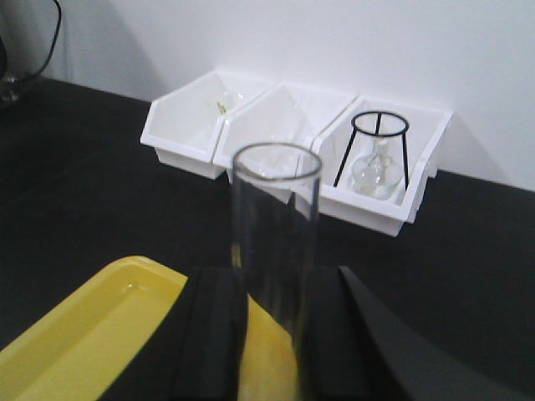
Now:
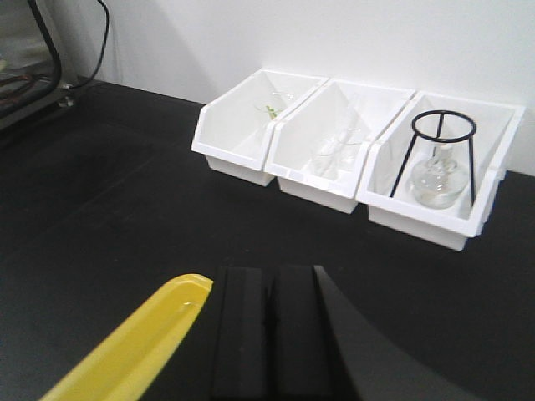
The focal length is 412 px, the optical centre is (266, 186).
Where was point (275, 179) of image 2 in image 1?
[224, 172]
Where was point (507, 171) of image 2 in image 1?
[438, 170]
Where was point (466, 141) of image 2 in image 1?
[400, 137]
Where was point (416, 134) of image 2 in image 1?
[355, 129]
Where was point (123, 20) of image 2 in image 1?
[75, 16]
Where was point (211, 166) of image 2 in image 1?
[160, 160]
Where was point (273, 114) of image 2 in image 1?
[223, 110]
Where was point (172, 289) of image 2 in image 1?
[115, 270]
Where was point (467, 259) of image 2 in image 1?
[402, 244]
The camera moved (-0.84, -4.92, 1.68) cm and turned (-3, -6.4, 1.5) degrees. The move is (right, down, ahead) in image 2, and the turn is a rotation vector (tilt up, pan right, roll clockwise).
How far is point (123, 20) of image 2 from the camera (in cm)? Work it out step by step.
Same point in image 1: (75, 16)
Lens distortion: small
With the camera's turn undone = (75, 16) rotated by (3, 6.4, -1.5) degrees = (120, 3)
Shift in y = 3 - 20 = -17 px
Pixels from centre = 3 - 186 = -183 px
Depth = (focal length × move down - pixels from centre × move ahead) / shift = (412 × (-4.92) - (-183) × 1.68) / (-17) = (-2027.04 - (-307.44)) / (-17) = -1719.6 / (-17) = 101.2 cm
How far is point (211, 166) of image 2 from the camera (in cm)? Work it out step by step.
Same point in image 1: (160, 160)
Lens distortion: small
With the camera's turn undone = (160, 160) rotated by (3, 6.4, -1.5) degrees = (207, 141)
Shift in y = 141 - 166 = -25 px
Pixels from centre = 141 - 186 = -45 px
Depth = (focal length × move down - pixels from centre × move ahead) / shift = (412 × (-4.92) - (-45) × 1.68) / (-25) = (-2027.04 - (-75.6)) / (-25) = -1951.44 / (-25) = 78.1 cm
